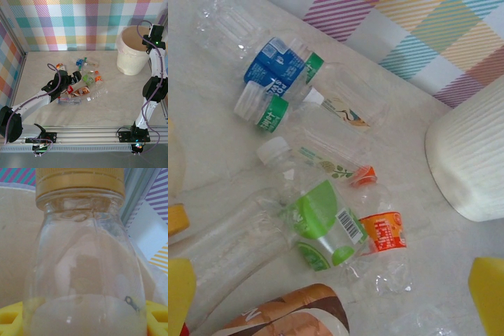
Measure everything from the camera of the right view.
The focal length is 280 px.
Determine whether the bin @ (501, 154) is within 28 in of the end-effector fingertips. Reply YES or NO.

YES.

